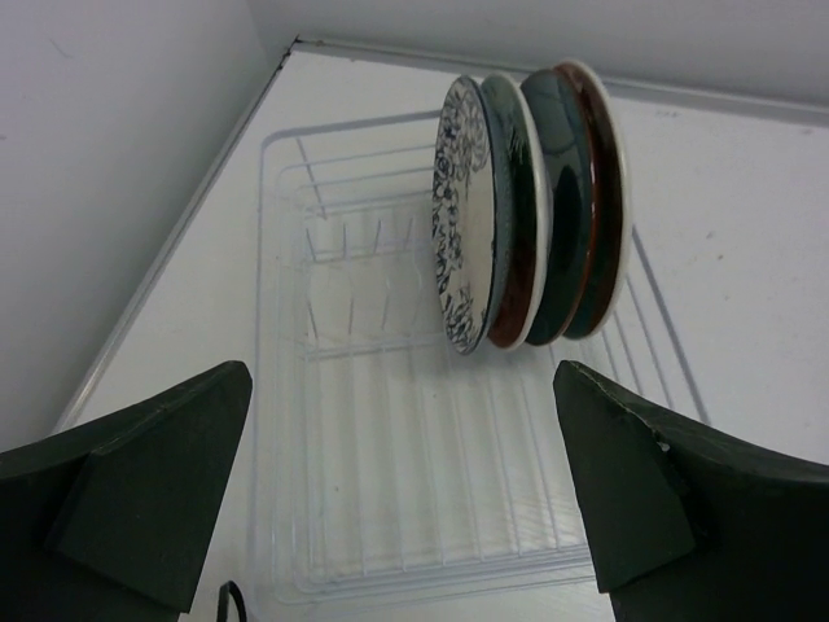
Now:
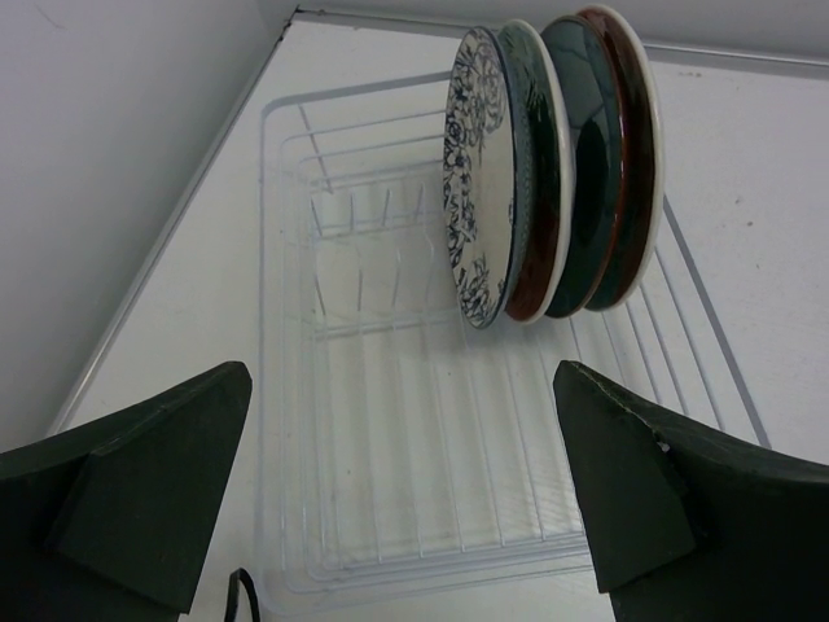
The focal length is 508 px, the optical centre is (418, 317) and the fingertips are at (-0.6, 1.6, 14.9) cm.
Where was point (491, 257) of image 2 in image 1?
[475, 286]
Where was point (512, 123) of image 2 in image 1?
[493, 168]
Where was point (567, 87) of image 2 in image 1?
[546, 133]
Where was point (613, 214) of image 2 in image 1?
[586, 249]
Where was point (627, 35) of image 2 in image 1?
[599, 93]
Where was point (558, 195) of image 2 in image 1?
[535, 232]
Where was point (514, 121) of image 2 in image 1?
[495, 167]
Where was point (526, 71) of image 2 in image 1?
[509, 117]
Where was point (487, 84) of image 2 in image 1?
[473, 127]
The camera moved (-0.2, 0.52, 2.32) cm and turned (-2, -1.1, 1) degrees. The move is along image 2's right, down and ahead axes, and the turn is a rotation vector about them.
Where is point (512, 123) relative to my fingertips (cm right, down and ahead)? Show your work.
In image 1: (493, 168)
Lens distortion: small
With the camera's turn undone = (493, 168) rotated by (2, 1.1, -1) degrees = (501, 147)
Disparity in y = 147 - 123 = 24 px
Pixels from centre = 147 - 317 = -170 px
Depth = (focal length · move down - pixels from centre · move ahead) / disparity = (508 · 0.52 - (-170) · 2.32) / 24 = (264.16 - (-394.4)) / 24 = 658.56 / 24 = 27.4 cm
Right of the camera = (x - centre x) · depth / focal length = (512 - 418) · 27.4 / 508 = 5.1 cm
Down from the camera = (y - centre y) · depth / focal length = (123 - 317) · 27.4 / 508 = -10.5 cm
From the fingertips = (right, down, depth) - fingertips = (5.1, -10.5, 27.4) - (-0.6, 1.6, 14.9) = (5.7, -12.1, 12.5) cm
Would the fingertips close on that exact spot? no
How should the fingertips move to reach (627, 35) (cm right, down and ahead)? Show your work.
In image 1: (599, 93)
Lens distortion: small
With the camera's turn undone = (599, 93) rotated by (2, 1.1, -1) degrees = (609, 66)
Disparity in y = 66 - 35 = 31 px
Pixels from centre = 66 - 317 = -251 px
Depth = (focal length · move down - pixels from centre · move ahead) / disparity = (508 · 0.52 - (-251) · 2.32) / 31 = (264.16 - (-582.32)) / 31 = 846.48 / 31 = 27.3 cm
Right of the camera ≈ 11.4 cm
Down from the camera ≈ -15.4 cm
From the fingertips = (right, down, depth) - fingertips = (11.4, -15.4, 27.3) - (-0.6, 1.6, 14.9) = (12.0, -17.0, 12.4) cm
Would the fingertips close on that exact spot? no
